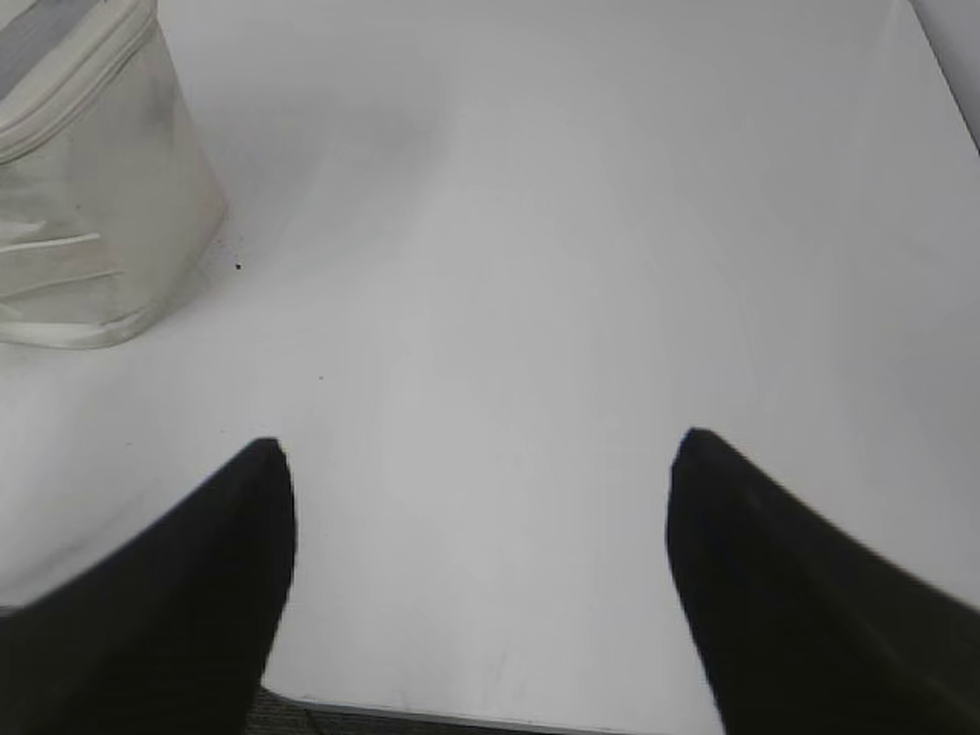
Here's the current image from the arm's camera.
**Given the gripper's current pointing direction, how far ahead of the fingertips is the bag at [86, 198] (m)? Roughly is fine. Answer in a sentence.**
Only counting the approach direction, the bag at [86, 198] is forward of the fingertip plane by 0.24 metres.

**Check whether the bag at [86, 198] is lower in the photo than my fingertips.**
No.

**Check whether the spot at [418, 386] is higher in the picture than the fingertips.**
Yes.

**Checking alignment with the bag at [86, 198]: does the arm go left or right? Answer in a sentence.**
The lateral correction needed for the bag at [86, 198] is to the left.

